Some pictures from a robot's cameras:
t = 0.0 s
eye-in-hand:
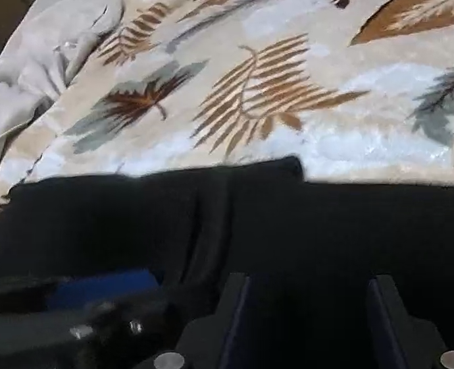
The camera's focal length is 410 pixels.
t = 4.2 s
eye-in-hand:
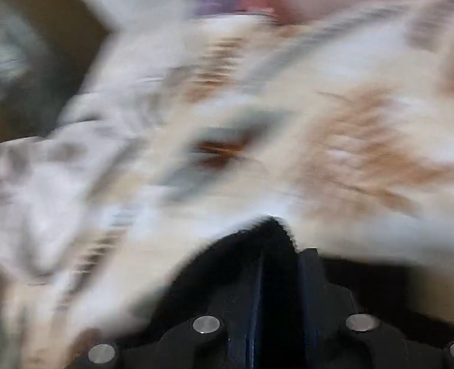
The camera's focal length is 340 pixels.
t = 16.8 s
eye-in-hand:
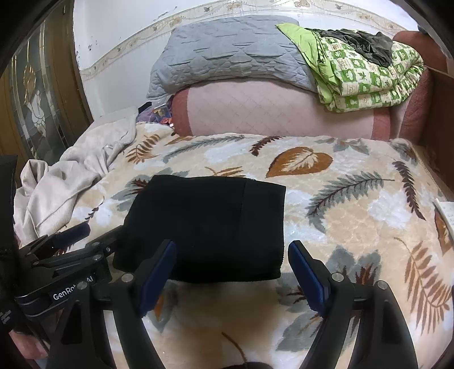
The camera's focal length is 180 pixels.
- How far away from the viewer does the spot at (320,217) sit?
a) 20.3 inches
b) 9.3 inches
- b) 9.3 inches
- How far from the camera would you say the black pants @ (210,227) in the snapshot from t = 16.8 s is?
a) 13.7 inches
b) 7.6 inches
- b) 7.6 inches
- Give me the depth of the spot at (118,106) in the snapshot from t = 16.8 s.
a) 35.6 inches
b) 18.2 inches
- a) 35.6 inches
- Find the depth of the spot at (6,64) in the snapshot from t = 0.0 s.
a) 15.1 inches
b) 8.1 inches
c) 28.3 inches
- c) 28.3 inches
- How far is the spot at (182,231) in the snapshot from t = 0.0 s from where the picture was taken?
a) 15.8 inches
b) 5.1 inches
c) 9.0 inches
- c) 9.0 inches
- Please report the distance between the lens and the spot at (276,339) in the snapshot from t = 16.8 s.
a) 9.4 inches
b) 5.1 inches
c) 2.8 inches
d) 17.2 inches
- b) 5.1 inches
